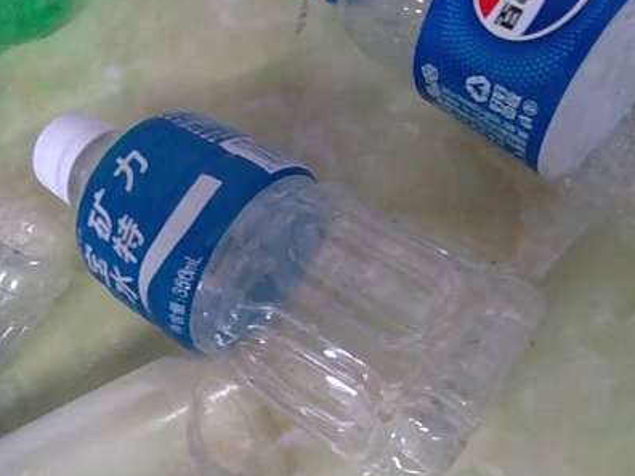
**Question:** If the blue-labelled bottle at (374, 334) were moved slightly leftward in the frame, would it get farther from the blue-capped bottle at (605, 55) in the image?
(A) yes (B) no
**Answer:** A

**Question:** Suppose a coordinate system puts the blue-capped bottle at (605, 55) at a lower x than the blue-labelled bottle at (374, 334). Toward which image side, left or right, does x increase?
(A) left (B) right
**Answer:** A

